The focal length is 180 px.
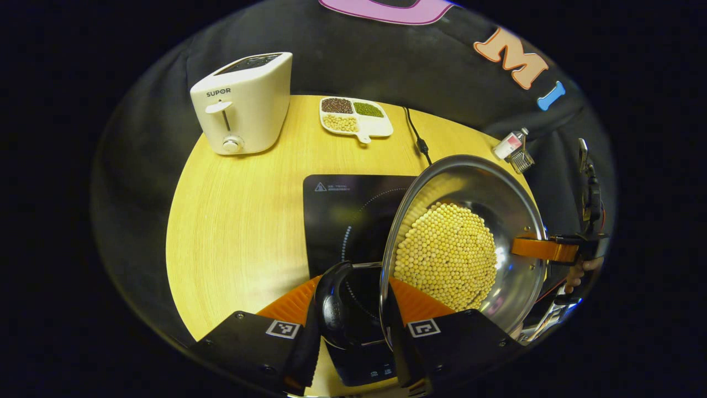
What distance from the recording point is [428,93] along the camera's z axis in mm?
375

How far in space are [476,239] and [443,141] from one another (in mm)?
334

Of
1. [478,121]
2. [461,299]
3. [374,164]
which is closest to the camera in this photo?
[461,299]

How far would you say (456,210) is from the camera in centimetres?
19.7

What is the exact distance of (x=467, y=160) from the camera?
0.151 meters

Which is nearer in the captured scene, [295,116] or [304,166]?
[304,166]

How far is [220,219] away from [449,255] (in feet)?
0.945

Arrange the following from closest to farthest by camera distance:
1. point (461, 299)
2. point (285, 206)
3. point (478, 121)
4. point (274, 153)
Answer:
1. point (461, 299)
2. point (285, 206)
3. point (274, 153)
4. point (478, 121)

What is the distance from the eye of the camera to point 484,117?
1.438 feet

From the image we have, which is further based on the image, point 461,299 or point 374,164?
point 374,164

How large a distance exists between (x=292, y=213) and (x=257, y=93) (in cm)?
17.9

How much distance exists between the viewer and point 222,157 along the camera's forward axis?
0.221 metres

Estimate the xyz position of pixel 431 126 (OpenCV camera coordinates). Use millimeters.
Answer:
(219, -244, 422)

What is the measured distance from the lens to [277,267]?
18.1cm

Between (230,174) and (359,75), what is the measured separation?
1.241 feet

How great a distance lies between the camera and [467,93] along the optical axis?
347 millimetres

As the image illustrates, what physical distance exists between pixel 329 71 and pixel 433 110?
0.338m

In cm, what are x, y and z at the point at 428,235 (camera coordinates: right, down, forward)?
(8.1, 4.0, 17.7)

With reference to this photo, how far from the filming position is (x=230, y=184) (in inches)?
8.18

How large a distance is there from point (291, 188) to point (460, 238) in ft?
0.769

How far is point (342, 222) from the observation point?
18.0cm

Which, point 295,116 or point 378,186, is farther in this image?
point 295,116

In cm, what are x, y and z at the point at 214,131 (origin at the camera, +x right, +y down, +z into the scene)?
(-19.5, -11.2, 16.8)
